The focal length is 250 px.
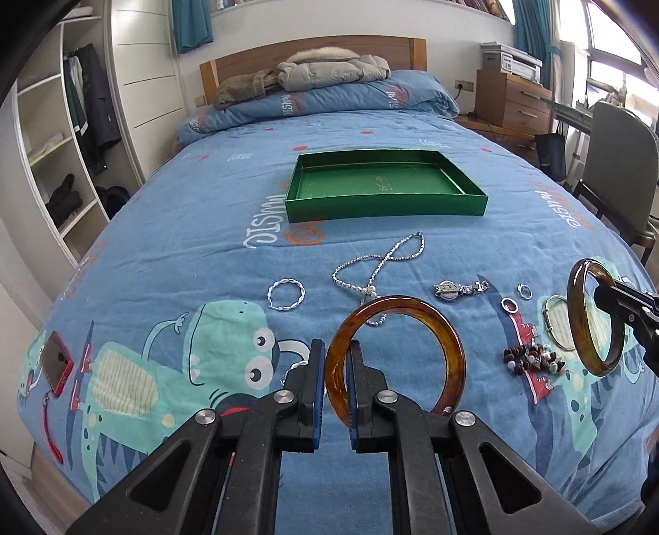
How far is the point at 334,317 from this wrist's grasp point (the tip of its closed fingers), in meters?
0.110

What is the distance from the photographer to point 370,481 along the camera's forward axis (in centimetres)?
14.1

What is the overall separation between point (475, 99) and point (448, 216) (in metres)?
1.950

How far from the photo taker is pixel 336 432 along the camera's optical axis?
0.171 meters

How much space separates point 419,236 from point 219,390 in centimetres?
28.4

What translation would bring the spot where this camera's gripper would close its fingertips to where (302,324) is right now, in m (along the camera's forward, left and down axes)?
(0.108, 0.031, 0.007)

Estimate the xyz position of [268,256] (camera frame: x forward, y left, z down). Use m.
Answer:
(0.305, 0.082, -0.030)

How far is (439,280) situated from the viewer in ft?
0.843

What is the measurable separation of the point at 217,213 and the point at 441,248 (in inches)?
14.42

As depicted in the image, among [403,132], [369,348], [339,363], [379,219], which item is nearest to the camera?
[339,363]

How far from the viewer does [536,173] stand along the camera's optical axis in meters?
0.503

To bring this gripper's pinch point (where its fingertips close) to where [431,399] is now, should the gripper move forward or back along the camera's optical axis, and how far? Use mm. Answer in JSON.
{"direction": "forward", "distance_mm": 48}

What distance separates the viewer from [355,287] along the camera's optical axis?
0.835 ft

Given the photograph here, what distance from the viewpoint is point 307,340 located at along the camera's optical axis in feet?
0.745

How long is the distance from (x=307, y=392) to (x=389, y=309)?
6.7 cm

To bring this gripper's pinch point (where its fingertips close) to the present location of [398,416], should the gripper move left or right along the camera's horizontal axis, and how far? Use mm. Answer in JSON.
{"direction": "right", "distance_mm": 19}

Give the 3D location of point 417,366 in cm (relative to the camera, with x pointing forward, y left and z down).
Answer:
(20.0, -7.0, 7.4)

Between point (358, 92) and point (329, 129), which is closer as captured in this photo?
point (329, 129)

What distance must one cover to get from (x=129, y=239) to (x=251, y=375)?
460 mm

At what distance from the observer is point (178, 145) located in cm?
107.8

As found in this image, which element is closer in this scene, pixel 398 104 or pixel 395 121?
pixel 395 121

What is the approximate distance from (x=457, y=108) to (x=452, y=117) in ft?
0.234

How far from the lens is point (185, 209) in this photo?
0.444 meters

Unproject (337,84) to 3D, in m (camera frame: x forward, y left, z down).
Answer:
(1.018, -0.012, -1.010)

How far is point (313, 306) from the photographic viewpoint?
0.251 meters

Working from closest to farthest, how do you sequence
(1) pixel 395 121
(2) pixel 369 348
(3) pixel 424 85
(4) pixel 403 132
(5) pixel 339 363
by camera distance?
(5) pixel 339 363
(2) pixel 369 348
(4) pixel 403 132
(1) pixel 395 121
(3) pixel 424 85

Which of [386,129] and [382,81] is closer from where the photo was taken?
[386,129]
